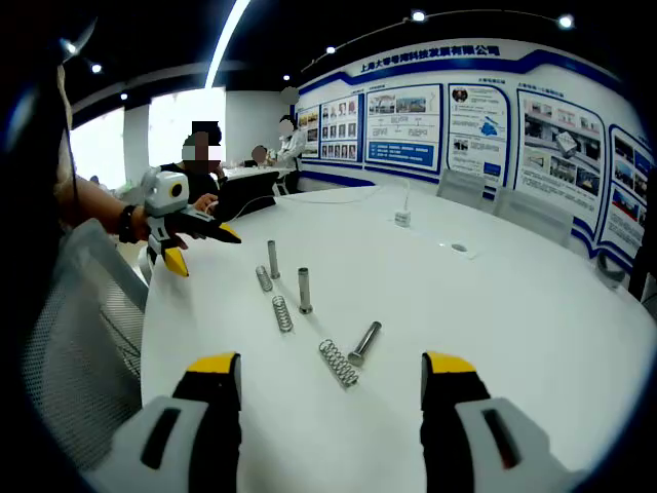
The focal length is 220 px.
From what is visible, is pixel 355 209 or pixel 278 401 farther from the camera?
pixel 355 209

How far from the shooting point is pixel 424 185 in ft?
7.314

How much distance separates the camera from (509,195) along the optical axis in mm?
718

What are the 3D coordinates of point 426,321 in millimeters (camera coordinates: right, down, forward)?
(115, 84, 239)

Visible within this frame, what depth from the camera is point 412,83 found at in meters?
1.812

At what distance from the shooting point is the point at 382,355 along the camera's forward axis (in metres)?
0.198

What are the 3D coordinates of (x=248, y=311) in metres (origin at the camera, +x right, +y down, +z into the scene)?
(-0.104, 0.073, 0.251)

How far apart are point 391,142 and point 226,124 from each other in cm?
329.9

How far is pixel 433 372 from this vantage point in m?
0.112

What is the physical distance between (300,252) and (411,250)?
22.1cm

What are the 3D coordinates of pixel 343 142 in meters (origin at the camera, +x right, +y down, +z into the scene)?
(0.175, -1.766, 3.116)

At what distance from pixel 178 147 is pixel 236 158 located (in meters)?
1.298

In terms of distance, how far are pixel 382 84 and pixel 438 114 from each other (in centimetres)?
97.2

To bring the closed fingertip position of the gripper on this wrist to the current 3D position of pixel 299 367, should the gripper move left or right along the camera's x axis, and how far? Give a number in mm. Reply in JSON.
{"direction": "left", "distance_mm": 35}

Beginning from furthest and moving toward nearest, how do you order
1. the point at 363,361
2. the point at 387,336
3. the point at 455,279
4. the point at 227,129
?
1. the point at 227,129
2. the point at 455,279
3. the point at 387,336
4. the point at 363,361

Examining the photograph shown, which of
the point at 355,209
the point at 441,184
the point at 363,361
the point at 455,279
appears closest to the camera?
the point at 363,361

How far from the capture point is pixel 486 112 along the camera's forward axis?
1.302m

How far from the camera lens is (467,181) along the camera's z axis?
1612 millimetres

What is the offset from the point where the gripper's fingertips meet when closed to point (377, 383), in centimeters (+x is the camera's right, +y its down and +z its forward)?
(3.7, 5.6, 4.3)

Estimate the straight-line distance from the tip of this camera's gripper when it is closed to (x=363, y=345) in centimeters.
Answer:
8.6

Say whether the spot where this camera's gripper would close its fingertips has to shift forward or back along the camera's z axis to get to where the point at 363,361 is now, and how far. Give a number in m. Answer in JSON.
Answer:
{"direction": "forward", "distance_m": 0.064}

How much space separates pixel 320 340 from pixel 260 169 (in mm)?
2610

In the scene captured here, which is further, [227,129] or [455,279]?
[227,129]

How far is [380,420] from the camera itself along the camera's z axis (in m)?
0.133

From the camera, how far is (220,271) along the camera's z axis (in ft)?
1.091

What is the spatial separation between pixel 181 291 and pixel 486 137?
2.322 metres

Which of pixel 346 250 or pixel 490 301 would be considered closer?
pixel 490 301
